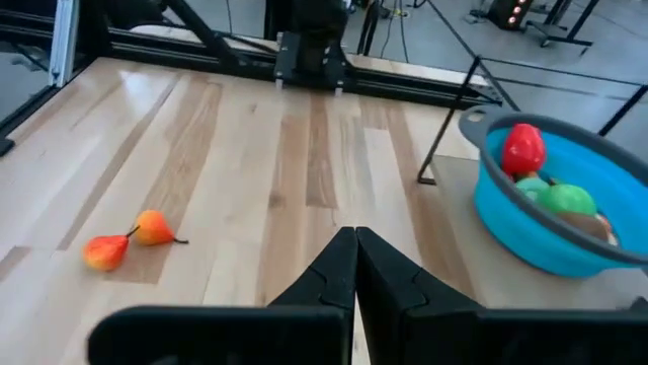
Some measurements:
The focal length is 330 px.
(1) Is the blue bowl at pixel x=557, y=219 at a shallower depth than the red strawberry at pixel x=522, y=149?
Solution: Yes
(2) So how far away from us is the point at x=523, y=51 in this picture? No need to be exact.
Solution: 366 centimeters
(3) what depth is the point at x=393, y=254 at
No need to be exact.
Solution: 8 centimeters
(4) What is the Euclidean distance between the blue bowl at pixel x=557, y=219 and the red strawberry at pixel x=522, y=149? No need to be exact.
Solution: 13 centimeters
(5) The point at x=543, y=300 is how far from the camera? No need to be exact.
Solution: 29 centimeters
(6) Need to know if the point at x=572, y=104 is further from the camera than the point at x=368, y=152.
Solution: Yes
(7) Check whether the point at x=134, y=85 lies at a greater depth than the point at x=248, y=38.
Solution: No
